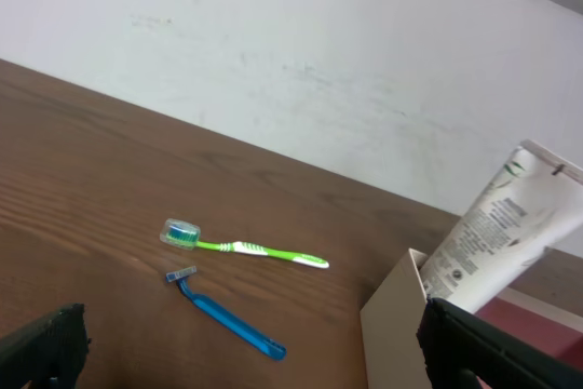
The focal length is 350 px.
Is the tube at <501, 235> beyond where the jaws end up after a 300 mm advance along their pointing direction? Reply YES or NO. NO.
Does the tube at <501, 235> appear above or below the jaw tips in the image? Above.
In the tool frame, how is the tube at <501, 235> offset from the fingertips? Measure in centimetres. right: 17.6, then down: 5.7, then forward: 13.3
